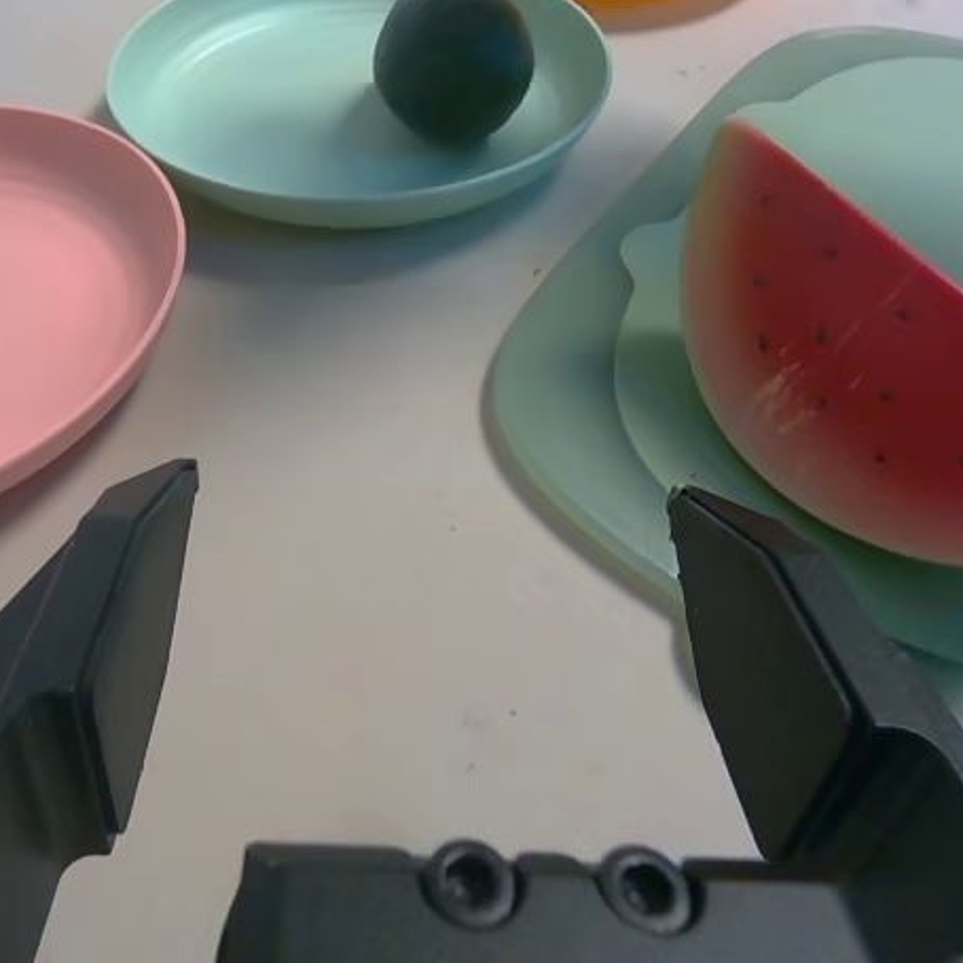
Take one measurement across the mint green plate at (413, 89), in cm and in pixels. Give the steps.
Physical size ≈ 18.4 cm
Endpoints: (108, 89), (606, 89)
Apparent size = 606 − 108 = 498 px
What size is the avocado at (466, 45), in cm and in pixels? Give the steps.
Physical size ≈ 5.2 cm
Endpoints: (396, 115), (509, 3)
Apparent size = √((509 − 396)² + (115 − 3)²) = 159 px
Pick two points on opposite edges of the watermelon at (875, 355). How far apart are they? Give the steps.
Physical size ≈ 5.7 cm
Endpoints: (775, 488), (939, 272)
Apparent size = √((939 − 775)² + (488 − 272)²) = 271 px
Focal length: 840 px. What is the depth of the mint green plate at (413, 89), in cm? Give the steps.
Depth = focal length × physical size ÷ apparent size = 840 × 18.4 ÷ 498 = 31.0 cm
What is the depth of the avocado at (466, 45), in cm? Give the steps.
Depth = focal length × physical size ÷ apparent size = 840 × 5.2 ÷ 159 = 27.5 cm
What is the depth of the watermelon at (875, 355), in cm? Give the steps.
Depth = focal length × physical size ÷ apparent size = 840 × 5.7 ÷ 271 = 17.7 cm
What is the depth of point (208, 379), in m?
0.246
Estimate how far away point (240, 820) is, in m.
0.170
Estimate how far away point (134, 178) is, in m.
0.273
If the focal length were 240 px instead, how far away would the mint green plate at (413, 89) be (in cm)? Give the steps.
Depth = focal length × physical size ÷ apparent size = 240 × 18.4 ÷ 498 = 8.9 cm
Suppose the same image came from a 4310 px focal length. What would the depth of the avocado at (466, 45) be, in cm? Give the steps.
Depth = focal length × physical size ÷ apparent size = 4310 × 5.2 ÷ 159 = 141.0 cm
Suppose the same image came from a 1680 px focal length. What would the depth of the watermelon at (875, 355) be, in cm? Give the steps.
Depth = focal length × physical size ÷ apparent size = 1680 × 5.7 ÷ 271 = 35.3 cm
